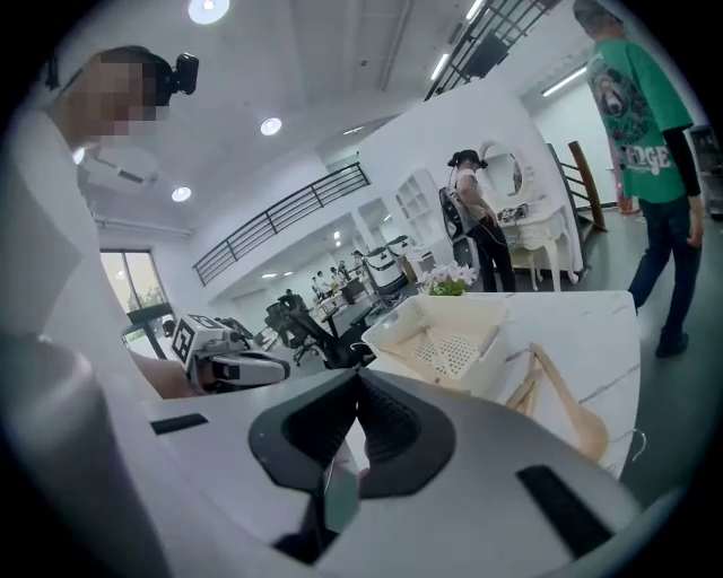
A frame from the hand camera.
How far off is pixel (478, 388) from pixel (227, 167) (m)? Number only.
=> 5.77
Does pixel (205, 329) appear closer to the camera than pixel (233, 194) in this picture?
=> yes
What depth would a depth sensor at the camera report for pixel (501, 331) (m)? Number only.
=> 0.28
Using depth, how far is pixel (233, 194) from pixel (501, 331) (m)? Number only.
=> 5.92
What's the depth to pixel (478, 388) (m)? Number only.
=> 0.26
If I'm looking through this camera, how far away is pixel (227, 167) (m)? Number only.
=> 3.21
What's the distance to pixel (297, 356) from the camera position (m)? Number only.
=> 2.95
